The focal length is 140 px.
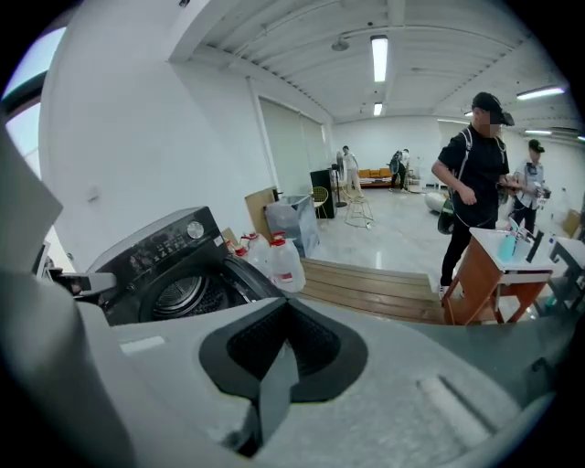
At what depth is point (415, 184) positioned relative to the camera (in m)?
3.634

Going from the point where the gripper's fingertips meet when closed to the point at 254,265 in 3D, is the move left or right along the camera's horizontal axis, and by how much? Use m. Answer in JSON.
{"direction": "left", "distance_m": 0.217}

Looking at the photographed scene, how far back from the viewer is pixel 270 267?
1.076m

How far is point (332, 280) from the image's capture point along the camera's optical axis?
1235 millimetres

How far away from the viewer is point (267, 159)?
1.839m

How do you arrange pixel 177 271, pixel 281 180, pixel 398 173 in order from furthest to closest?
1. pixel 398 173
2. pixel 281 180
3. pixel 177 271

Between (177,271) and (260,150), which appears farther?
(260,150)

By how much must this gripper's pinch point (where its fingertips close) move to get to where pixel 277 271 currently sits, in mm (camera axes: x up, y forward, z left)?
(-268, 948, 95)

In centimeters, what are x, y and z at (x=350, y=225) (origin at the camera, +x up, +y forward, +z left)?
(9.4, 249.0, -114.2)

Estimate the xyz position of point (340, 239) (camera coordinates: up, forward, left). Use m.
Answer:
(-0.155, 2.119, -0.799)

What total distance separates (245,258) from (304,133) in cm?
355.4

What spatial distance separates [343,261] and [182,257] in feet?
5.414

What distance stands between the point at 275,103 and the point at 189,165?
2.190m

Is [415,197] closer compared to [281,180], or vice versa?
[281,180]

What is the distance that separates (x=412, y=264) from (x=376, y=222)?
123.9 centimetres

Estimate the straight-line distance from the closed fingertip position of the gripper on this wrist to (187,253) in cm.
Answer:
50.2

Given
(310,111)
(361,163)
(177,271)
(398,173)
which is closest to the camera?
(177,271)

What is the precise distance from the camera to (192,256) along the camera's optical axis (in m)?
0.454

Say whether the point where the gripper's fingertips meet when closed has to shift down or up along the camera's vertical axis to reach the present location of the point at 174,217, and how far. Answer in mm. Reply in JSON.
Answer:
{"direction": "up", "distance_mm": 111}

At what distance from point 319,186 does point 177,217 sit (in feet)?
8.614

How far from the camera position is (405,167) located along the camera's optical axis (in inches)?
140.36

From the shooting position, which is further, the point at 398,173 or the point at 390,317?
the point at 398,173

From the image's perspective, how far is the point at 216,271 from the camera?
54.3 centimetres

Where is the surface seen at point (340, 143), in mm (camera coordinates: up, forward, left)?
(3418, 4755, -1981)

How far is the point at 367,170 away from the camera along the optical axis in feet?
15.422

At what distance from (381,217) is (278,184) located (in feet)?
7.079

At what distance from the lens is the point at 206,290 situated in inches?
35.29
